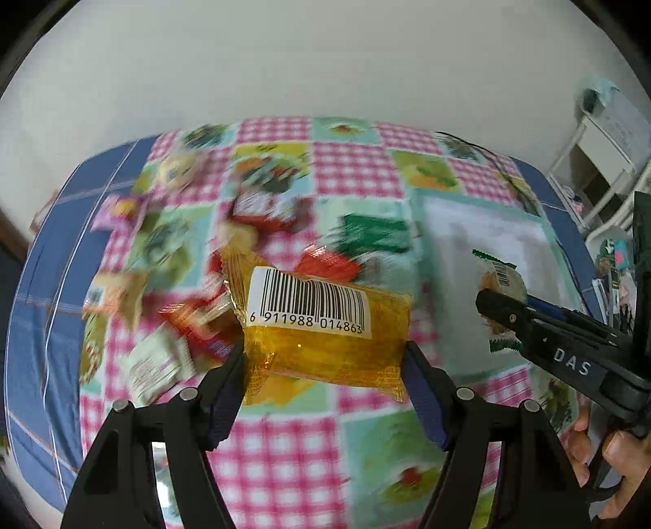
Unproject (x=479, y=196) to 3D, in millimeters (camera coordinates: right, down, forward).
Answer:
(259, -139, 340)

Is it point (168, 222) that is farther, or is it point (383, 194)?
point (383, 194)

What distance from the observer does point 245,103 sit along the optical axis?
35.6 cm

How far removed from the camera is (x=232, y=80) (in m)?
0.314

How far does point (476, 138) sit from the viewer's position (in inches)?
17.28

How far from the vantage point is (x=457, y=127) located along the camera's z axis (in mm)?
419

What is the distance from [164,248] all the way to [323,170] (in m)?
0.231

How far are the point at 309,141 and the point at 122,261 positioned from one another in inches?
12.57

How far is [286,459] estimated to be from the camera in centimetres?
16.9

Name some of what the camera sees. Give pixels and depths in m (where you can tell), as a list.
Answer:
- pink-check patchwork cloth (285,448): 0.174 m
- white shelf (606,155)
- yellow snack packet (326,326): 0.097 m
- tray (488,236): 0.304 m

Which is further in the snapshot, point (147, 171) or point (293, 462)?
point (147, 171)

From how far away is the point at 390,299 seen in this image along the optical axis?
11.2 cm

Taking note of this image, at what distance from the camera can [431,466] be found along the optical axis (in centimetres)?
16.9

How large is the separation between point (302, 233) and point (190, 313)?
151 millimetres

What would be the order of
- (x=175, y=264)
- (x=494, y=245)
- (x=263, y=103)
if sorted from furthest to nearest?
(x=263, y=103), (x=494, y=245), (x=175, y=264)

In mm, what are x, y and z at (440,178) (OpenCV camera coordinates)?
(184, -161, 344)

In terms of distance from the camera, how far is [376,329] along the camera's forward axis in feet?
0.333

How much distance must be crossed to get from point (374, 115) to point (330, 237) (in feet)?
1.032
